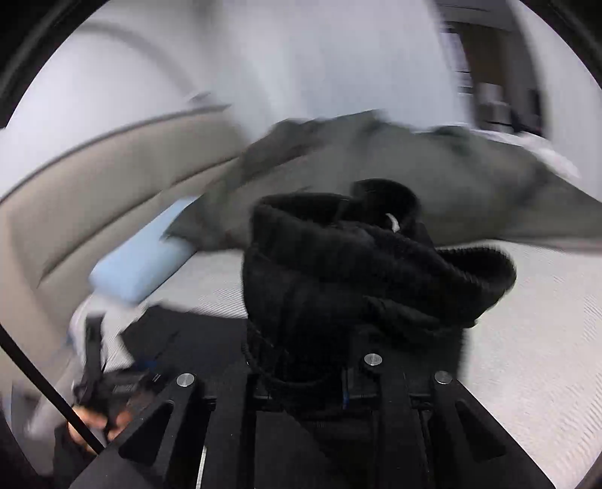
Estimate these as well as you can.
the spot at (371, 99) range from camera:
148 centimeters.
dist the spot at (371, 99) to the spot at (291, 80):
69 centimeters.
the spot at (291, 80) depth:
152 centimeters.
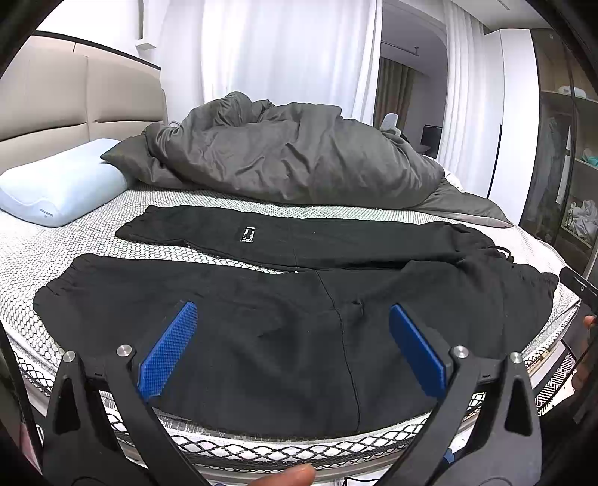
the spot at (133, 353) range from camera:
6 centimeters.
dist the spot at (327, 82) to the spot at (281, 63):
45 centimeters.
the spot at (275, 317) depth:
23 centimeters.
